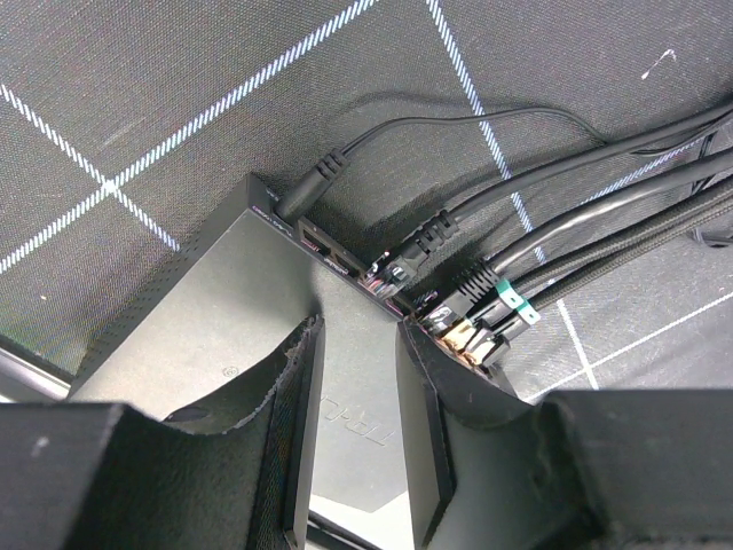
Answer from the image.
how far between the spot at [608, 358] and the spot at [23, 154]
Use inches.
10 inches
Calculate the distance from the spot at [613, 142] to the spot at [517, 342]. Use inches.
4 inches
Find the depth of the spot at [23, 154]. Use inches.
5 inches
